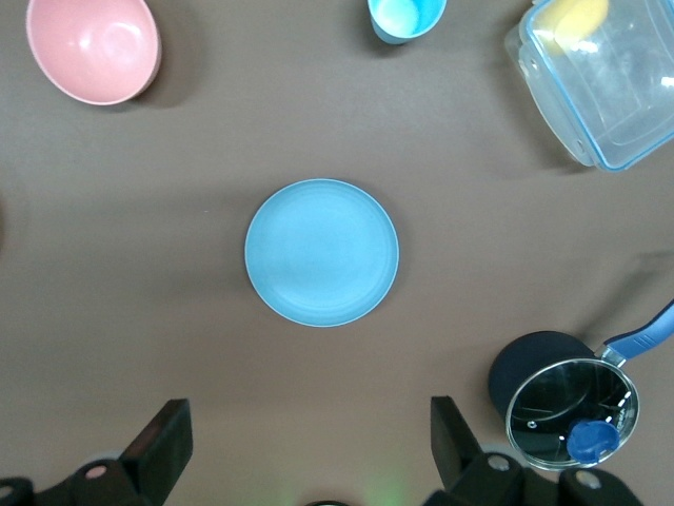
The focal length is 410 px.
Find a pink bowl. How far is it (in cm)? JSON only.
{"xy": [97, 47], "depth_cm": 47.5}
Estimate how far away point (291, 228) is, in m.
0.542
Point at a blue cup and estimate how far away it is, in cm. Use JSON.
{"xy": [401, 21], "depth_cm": 47.0}
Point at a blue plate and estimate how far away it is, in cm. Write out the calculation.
Pixel: (321, 241)
Edge pixels: (245, 253), (398, 253)
Apparent size = 398 - 245 = 153 px
True size ≈ 20.2 cm
Depth = focal length × true size / apparent size = 410 × 20.2 / 153 = 54.1 cm
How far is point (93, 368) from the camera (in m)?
0.598
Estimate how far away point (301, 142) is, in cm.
51.6
